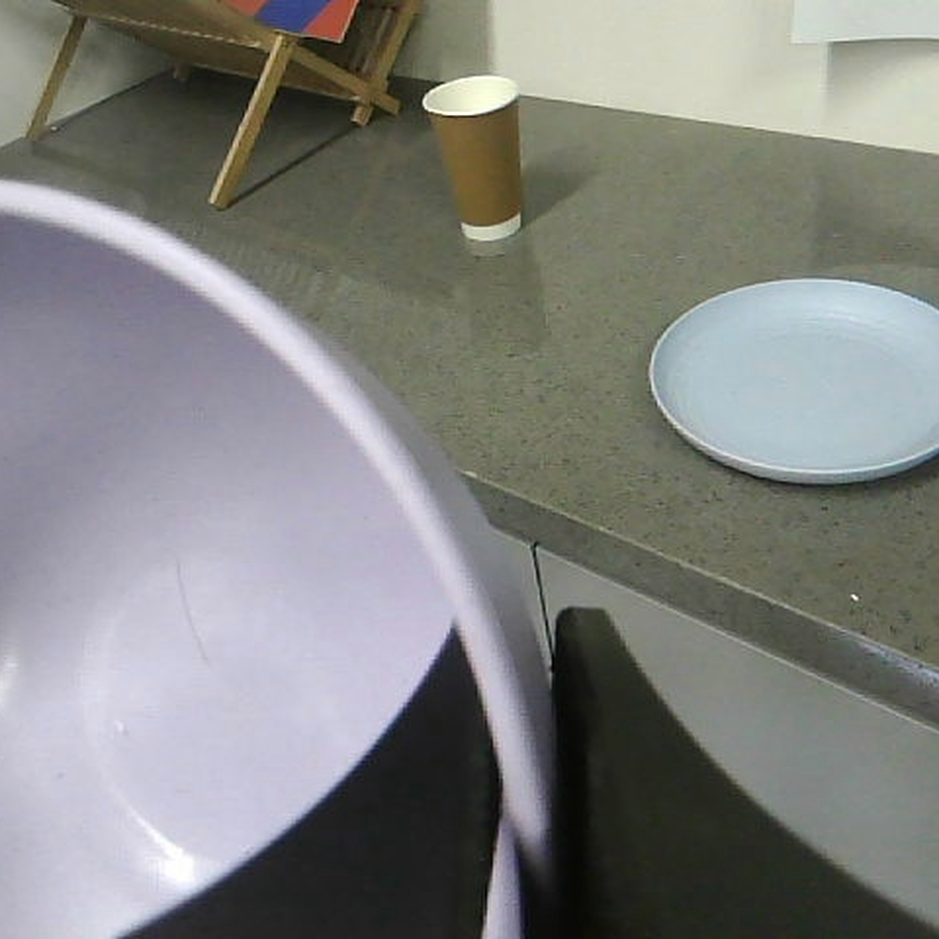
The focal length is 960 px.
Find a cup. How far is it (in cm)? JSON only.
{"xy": [480, 159], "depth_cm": 87.9}
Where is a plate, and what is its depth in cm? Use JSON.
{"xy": [820, 378], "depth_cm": 69.9}
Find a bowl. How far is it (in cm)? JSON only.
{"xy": [147, 589], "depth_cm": 15.8}
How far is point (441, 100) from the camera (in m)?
0.90
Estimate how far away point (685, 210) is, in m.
0.94
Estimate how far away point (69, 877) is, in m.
0.15
